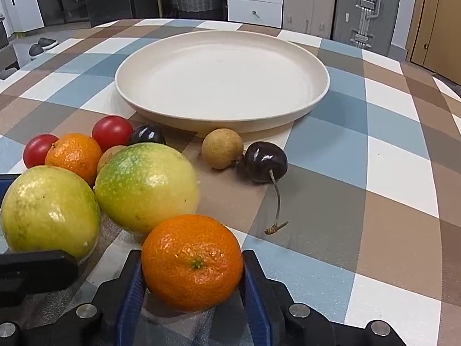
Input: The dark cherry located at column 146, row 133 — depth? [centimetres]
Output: 17.4 centimetres
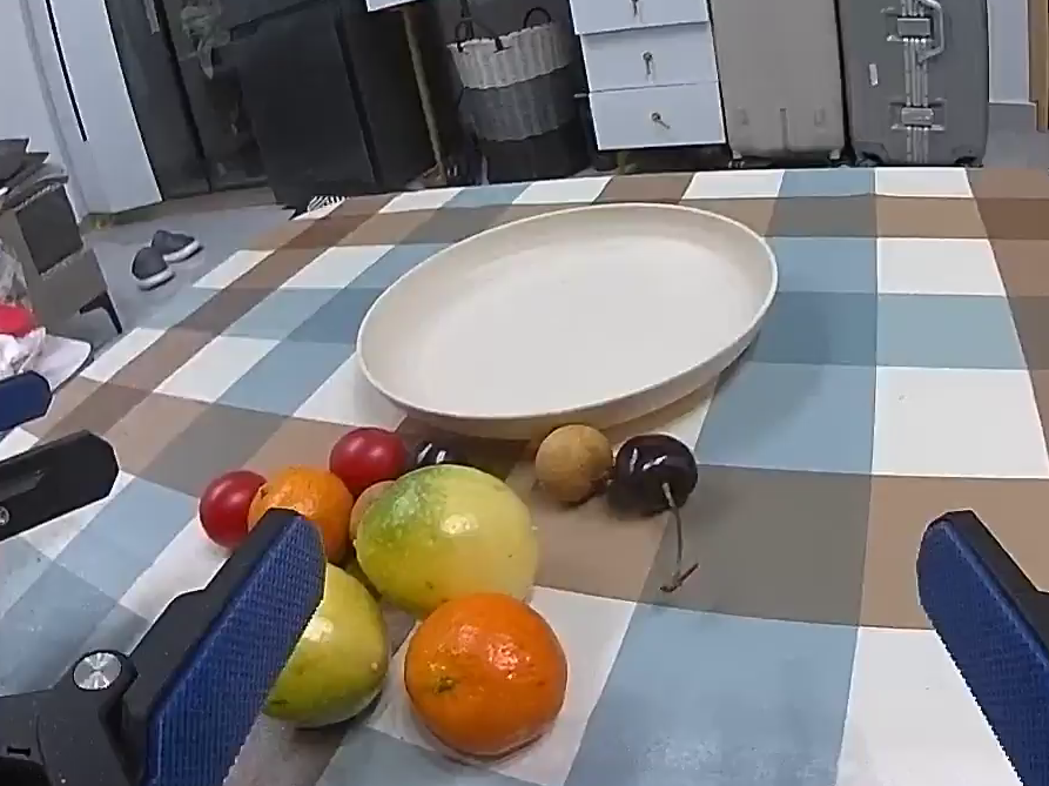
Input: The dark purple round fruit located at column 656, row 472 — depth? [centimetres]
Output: 22.6 centimetres
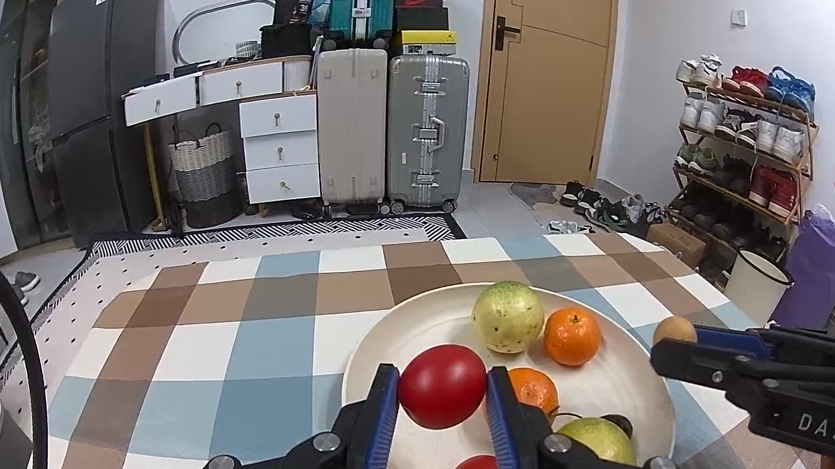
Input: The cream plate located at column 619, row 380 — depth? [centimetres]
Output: 21.7 centimetres
